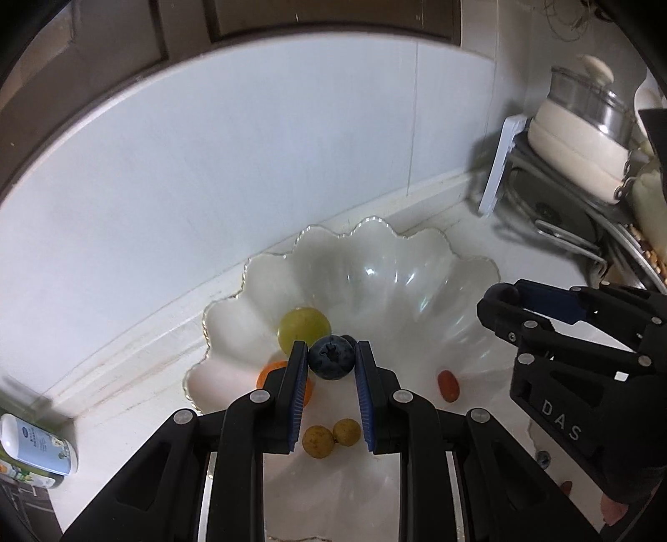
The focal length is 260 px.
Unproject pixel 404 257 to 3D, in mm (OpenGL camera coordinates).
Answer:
(73, 26, -249)

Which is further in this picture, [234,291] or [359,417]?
[234,291]

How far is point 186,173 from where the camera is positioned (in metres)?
0.154

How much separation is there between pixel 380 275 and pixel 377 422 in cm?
20.1

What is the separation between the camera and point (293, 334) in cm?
20.9

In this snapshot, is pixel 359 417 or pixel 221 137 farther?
pixel 359 417

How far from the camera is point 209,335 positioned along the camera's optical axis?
0.193 meters

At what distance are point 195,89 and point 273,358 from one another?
23.2 centimetres

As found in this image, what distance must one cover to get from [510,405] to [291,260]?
0.260m

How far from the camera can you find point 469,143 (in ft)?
1.004

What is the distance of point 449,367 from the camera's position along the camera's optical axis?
215 millimetres

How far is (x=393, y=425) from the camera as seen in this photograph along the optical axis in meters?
0.066

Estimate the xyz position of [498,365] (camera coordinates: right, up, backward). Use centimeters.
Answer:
(15.0, -7.3, -18.5)

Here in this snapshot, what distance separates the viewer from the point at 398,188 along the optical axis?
29.7cm

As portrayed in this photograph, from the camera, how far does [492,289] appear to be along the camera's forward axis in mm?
143

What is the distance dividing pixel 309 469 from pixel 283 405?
0.475 feet

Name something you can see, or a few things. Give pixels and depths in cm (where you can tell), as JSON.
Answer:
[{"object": "red oval fruit", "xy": [448, 385], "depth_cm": 19.4}, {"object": "orange fruit", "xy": [263, 379]}, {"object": "white bottle", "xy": [37, 445]}, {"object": "green grape", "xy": [304, 327], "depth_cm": 21.1}, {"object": "white scalloped bowl", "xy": [374, 250], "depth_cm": 25.4}, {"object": "glass lid", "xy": [588, 99]}]
